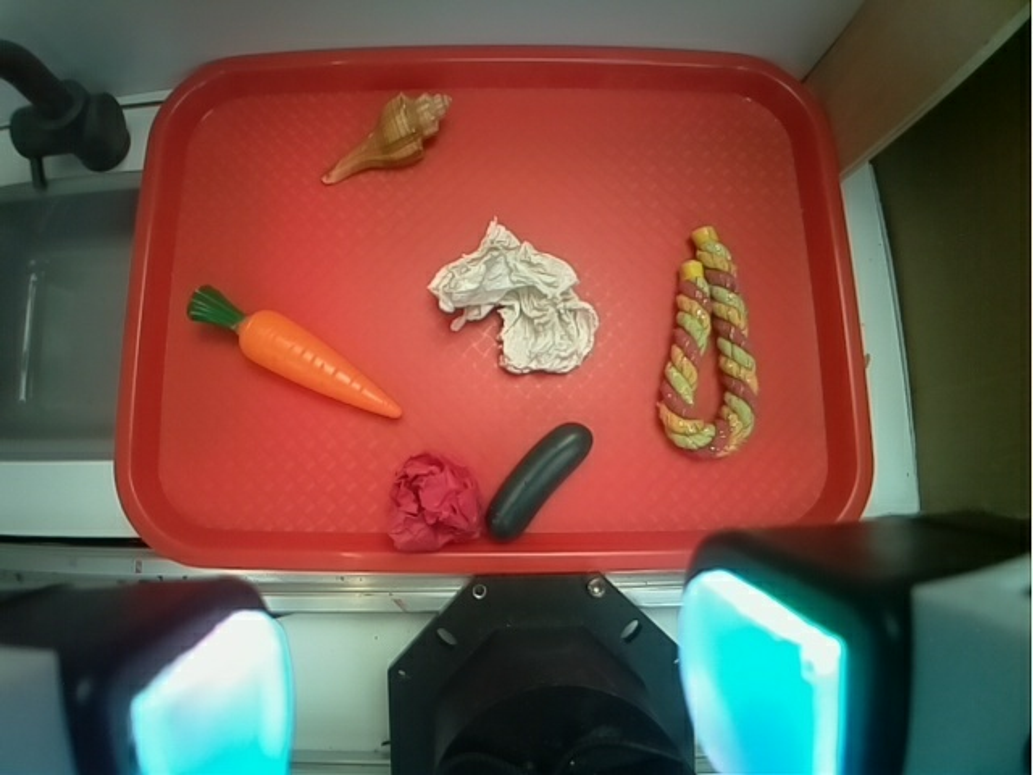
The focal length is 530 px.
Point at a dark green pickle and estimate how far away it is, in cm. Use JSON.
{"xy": [541, 478], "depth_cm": 26.6}
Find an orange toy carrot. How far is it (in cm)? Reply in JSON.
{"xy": [309, 354], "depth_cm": 27.5}
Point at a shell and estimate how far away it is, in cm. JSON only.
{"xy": [394, 136], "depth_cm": 29.3}
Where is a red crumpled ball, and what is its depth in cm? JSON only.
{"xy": [433, 501], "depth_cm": 24.4}
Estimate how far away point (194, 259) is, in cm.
30.5
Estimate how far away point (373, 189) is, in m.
0.311
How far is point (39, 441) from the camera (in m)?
0.294
